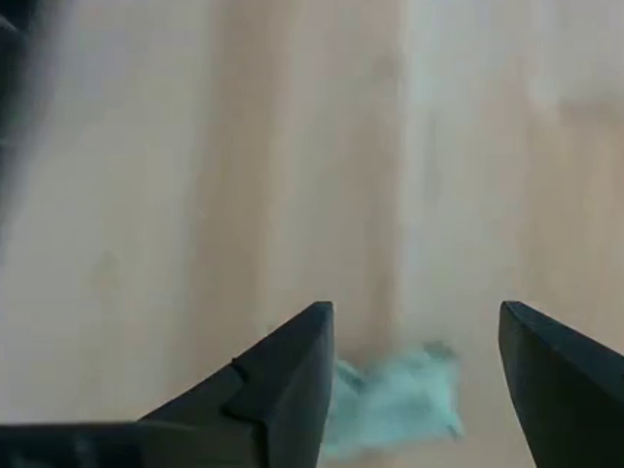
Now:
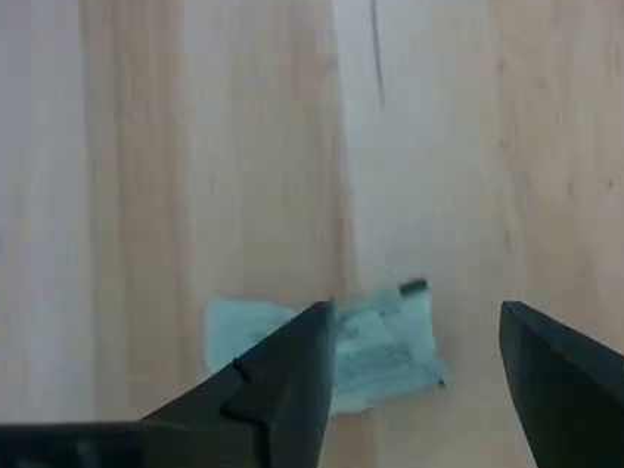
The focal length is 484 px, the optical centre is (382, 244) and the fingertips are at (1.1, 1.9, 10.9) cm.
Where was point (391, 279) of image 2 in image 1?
[423, 338]
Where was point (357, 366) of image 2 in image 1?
[385, 411]
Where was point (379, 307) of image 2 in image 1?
[410, 361]
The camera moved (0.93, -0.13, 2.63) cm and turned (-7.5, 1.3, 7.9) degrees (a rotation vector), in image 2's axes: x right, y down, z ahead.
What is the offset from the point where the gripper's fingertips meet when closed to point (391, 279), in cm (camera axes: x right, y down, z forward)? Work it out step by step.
Match in image 1: (423, 338)
Lens distortion: small
Without the rotation = (423, 338) rotated by (7.5, -1.3, -7.9) degrees = (419, 268)
Parallax in x = 419 − 391 = 28 px
Pixels from centre = 419 − 382 = 37 px
Depth = (focal length × move right − pixels from centre × move ahead) ÷ parallax = (484 × 0.93 − 37 × 2.63) ÷ 28 = (450.12 − 97.31) ÷ 28 = 352.81 ÷ 28 = 12.6 cm
Right of the camera = (x − centre x) × depth ÷ focal length = (391 − 382) × 12.6 ÷ 484 = 0.2 cm
Down from the camera = (y − centre y) × depth ÷ focal length = (279 − 244) × 12.6 ÷ 484 = 0.9 cm
Offset = (right, down, depth) − fingertips = (0.2, 0.9, 12.6) − (1.1, 1.9, 10.9) = (-0.9, -1.0, 1.7) cm
Would the fingertips close on that exact spot? no
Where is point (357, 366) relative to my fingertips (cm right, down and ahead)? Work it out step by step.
Match in image 1: (385, 411)
Lens distortion: small
Without the rotation = (385, 411) rotated by (7.5, -1.3, -7.9) degrees = (392, 342)
Parallax in x = 392 − 357 = 35 px
Pixels from centre = 392 − 382 = 10 px
Depth = (focal length × move right − pixels from centre × move ahead) ÷ parallax = (484 × 0.93 − 10 × 2.63) ÷ 35 = (450.12 − 26.3) ÷ 35 = 423.82 ÷ 35 = 12.1 cm
Right of the camera = (x − centre x) × depth ÷ focal length = (357 − 382) × 12.1 ÷ 484 = -0.6 cm
Down from the camera = (y − centre y) × depth ÷ focal length = (366 − 244) × 12.1 ÷ 484 = 3.1 cm
Offset = (right, down, depth) − fingertips = (-0.6, 3.1, 12.1) − (1.1, 1.9, 10.9) = (-1.7, 1.2, 1.2) cm
Would the fingertips close on that exact spot? maybe
